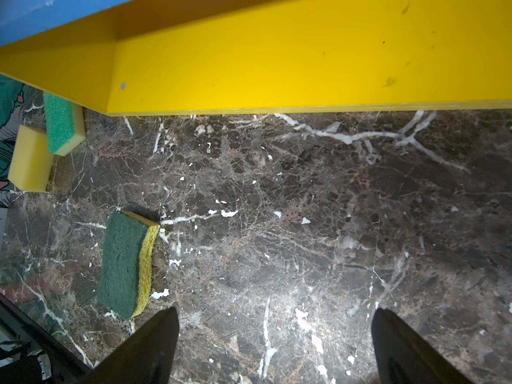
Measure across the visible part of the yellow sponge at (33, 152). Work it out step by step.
Physical size ~ 10.1 cm
Opposite edges: (25, 190), (39, 130)
Size in pixels = sqrt((39 - 25)**2 + (190 - 130)**2) = 62 px
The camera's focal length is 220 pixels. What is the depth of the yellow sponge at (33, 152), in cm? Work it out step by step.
Depth = focal length * physical size / size in pixels = 220 * 10.1 / 62 = 35.8 cm
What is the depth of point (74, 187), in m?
0.36
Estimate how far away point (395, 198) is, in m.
0.17
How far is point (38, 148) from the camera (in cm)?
37.2
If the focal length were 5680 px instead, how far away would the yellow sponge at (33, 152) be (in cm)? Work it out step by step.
Depth = focal length * physical size / size in pixels = 5680 * 10.1 / 62 = 925.3 cm
